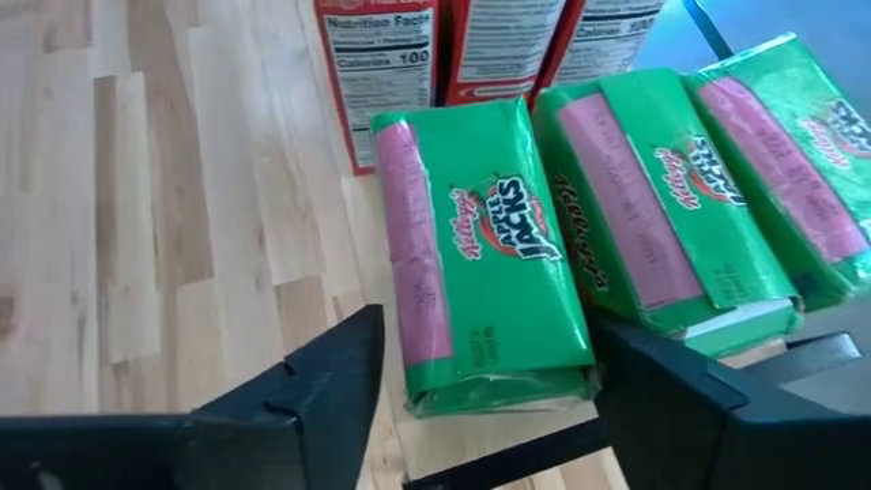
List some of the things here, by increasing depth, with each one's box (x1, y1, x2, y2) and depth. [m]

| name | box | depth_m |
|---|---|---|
| red cereal box | [316, 0, 438, 174] | 0.158 |
| red cereal box | [445, 0, 566, 105] | 0.174 |
| red cereal box | [536, 0, 665, 91] | 0.178 |

